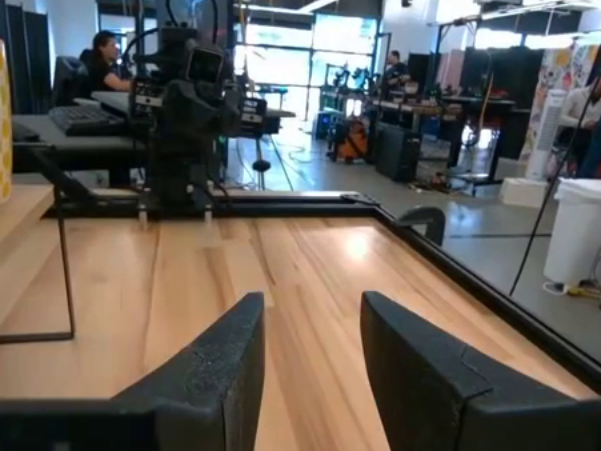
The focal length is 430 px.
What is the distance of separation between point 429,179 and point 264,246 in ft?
15.912

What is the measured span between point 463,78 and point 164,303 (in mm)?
5570

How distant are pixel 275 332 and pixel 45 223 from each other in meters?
0.450

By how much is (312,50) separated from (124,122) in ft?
15.556

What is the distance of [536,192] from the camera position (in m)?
4.790

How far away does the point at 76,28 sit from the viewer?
180.23 inches

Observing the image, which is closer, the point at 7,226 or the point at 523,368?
the point at 7,226

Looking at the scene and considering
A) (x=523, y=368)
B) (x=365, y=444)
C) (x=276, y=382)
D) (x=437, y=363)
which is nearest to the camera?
(x=437, y=363)

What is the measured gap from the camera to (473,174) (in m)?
5.457

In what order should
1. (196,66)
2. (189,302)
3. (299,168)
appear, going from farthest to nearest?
1. (299,168)
2. (196,66)
3. (189,302)

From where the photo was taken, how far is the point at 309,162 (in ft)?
18.933

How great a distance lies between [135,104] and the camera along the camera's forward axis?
1.725 ft

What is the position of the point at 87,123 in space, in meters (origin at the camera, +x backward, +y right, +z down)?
(-1.045, -0.524, -0.250)

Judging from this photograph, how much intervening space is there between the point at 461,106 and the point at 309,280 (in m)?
5.348

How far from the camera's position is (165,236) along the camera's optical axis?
25.71 inches

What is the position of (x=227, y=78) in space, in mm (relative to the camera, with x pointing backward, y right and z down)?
(-595, -101, -201)

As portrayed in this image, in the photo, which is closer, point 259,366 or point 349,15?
point 259,366

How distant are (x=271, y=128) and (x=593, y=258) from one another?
291.5cm

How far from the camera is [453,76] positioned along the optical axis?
5421 millimetres

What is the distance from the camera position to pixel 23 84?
3759 mm

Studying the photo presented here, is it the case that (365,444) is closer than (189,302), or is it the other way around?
(365,444)

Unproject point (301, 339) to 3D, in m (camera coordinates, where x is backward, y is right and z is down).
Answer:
(-0.431, 0.001, 0.113)

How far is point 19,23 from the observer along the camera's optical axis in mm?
3816
